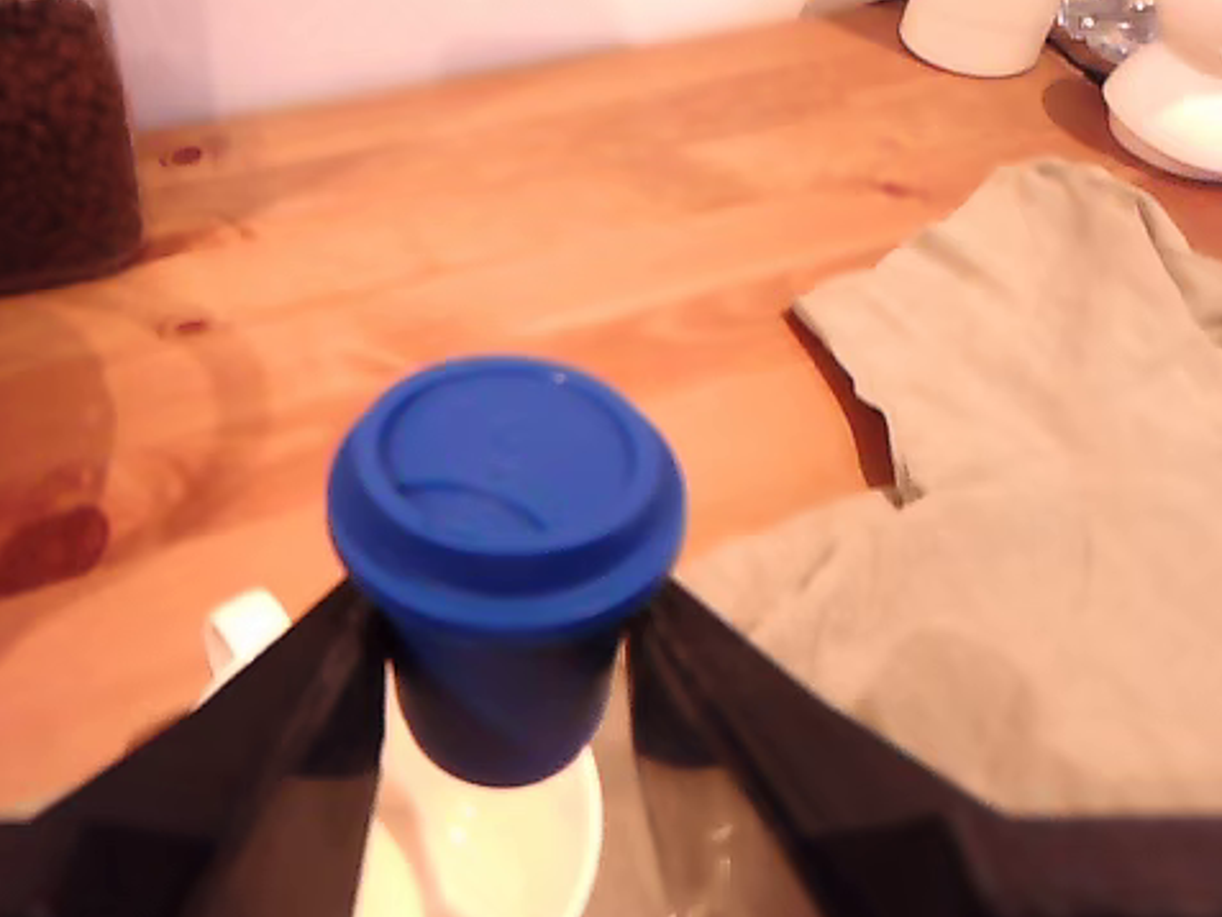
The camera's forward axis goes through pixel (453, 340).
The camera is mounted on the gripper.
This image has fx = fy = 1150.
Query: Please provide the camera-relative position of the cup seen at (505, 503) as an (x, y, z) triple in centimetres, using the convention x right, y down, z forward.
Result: (0.5, 1.6, 11.0)
